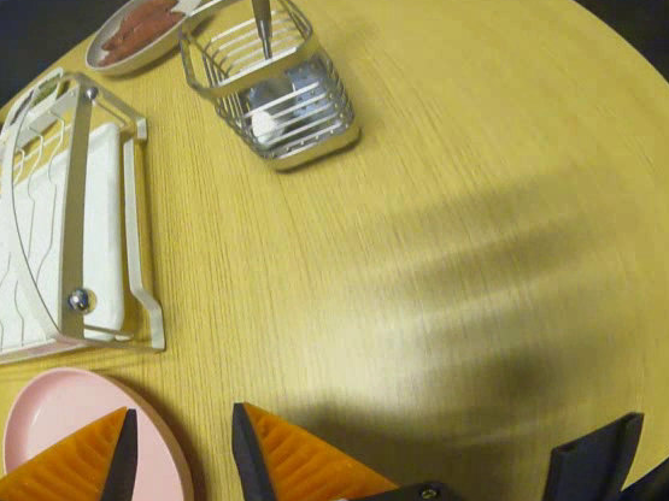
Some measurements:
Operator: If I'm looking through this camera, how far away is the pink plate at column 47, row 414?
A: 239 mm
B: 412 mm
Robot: A
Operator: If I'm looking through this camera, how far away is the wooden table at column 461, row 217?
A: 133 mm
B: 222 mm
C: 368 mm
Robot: B
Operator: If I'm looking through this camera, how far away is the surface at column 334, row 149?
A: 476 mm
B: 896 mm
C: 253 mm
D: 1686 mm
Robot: C
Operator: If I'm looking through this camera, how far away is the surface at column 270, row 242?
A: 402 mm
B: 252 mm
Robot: B
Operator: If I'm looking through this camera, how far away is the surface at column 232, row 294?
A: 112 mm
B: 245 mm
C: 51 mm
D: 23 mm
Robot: B
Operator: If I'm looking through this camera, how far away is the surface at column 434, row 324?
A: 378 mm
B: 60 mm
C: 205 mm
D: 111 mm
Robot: C
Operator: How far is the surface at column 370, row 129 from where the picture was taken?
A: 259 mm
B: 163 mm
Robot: A
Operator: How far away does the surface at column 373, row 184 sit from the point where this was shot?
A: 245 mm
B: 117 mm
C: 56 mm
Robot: A
